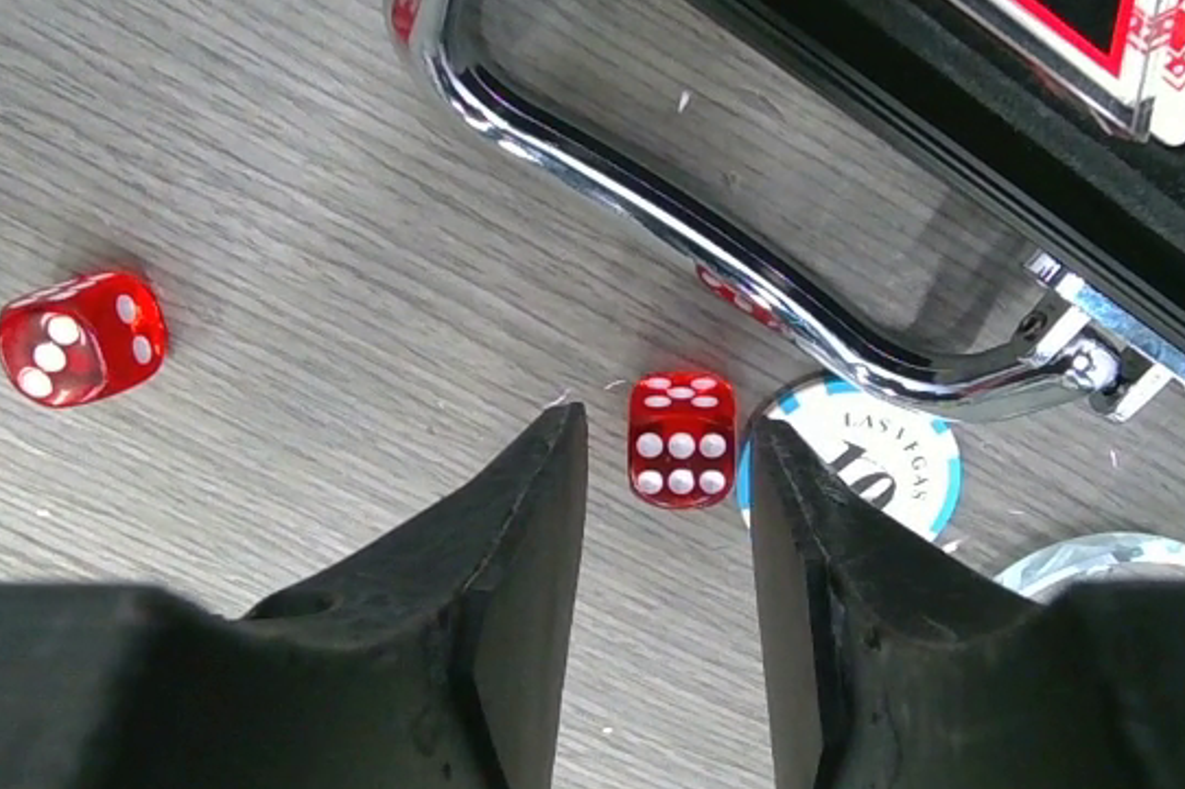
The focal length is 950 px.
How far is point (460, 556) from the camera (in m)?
0.088
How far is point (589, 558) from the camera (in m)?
0.178
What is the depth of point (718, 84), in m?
0.150
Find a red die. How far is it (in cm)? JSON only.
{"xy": [79, 333], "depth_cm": 14.6}
